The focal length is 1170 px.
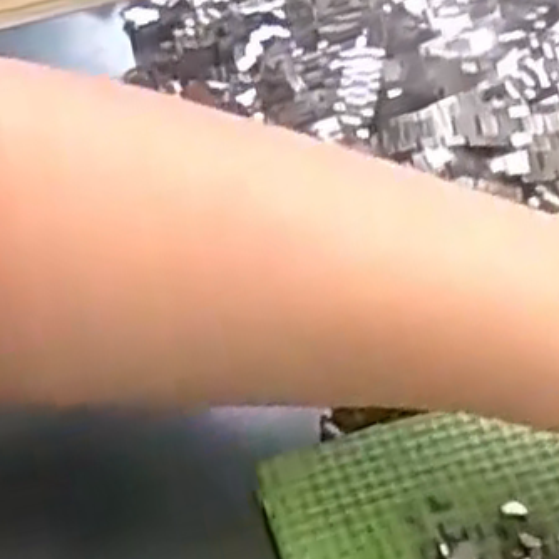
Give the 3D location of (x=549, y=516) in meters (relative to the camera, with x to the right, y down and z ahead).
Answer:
(0.070, 0.061, 0.310)

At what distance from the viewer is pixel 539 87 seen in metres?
0.371

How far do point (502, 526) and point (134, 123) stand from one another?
140mm

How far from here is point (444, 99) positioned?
366 mm

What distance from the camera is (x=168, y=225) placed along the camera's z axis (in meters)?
0.257

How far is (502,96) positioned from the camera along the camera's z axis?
36.9 cm

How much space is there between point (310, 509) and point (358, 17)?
185 mm

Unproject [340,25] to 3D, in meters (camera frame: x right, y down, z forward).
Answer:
(0.022, -0.091, 0.417)

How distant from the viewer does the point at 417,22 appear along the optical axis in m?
0.403

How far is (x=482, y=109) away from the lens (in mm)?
365

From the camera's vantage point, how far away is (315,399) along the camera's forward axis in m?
0.286

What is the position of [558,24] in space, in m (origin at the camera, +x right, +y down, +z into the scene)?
(0.094, -0.086, 0.395)

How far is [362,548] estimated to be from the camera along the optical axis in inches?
12.18

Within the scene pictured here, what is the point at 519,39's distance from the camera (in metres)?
0.388

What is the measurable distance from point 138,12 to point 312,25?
8.7 cm

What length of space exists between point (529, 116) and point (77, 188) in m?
0.168
